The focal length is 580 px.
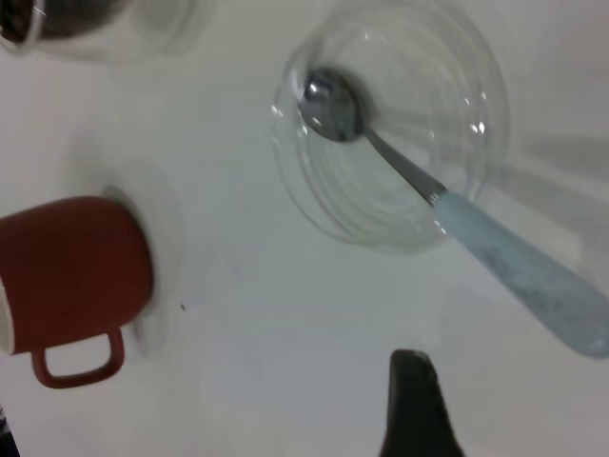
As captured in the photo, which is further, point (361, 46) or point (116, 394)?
point (116, 394)

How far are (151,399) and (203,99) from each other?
0.245 meters

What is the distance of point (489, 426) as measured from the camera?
20.8cm

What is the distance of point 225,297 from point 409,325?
0.421 feet

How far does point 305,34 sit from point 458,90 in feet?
0.239

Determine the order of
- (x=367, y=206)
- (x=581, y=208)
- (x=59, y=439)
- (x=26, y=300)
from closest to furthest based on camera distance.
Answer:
(x=581, y=208) < (x=367, y=206) < (x=26, y=300) < (x=59, y=439)

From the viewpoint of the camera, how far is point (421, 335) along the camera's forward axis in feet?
0.728

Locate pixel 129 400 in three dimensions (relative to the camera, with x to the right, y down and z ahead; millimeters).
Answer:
(-136, 133, 467)

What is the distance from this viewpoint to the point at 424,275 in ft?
0.702

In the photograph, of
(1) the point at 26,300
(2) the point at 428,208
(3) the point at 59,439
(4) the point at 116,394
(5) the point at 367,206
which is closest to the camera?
(2) the point at 428,208

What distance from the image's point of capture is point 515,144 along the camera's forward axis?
17.6 cm

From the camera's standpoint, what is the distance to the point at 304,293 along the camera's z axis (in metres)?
0.269

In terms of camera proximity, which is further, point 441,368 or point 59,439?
point 59,439

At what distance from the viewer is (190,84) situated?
29.8 centimetres

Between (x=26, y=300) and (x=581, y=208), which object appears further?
(x=26, y=300)

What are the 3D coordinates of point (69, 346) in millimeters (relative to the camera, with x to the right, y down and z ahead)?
(-217, 106, 550)

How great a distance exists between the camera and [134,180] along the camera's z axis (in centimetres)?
36.9

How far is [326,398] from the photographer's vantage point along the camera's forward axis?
0.901 feet

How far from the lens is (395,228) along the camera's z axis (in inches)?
8.62

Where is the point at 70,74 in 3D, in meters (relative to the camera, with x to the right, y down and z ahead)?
(-0.158, -0.110, 0.403)

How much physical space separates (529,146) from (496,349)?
0.070 metres

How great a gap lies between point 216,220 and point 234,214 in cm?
1.8

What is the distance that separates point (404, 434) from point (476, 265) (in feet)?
0.383
